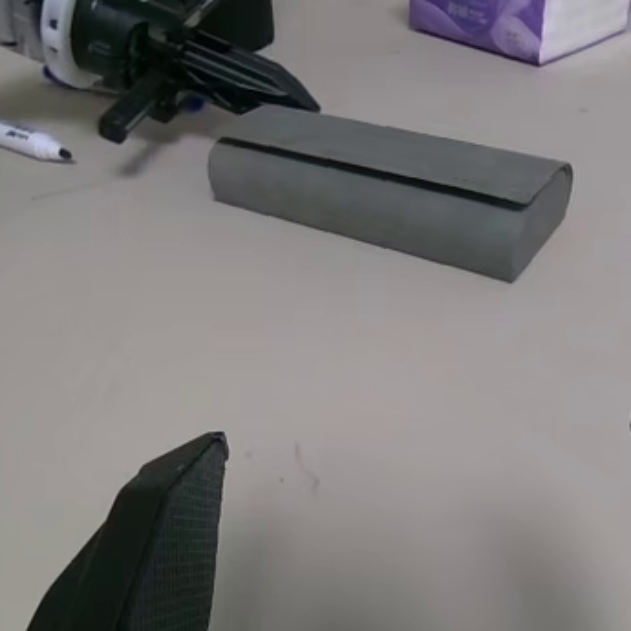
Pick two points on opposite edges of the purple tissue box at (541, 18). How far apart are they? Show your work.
Actual span ~ 14.8 cm
Edge pixels: (410, 18), (628, 18)
Span in the image = 628 - 410 = 218 px
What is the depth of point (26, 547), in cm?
21.0
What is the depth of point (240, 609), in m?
0.19
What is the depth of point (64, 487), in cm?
22.6
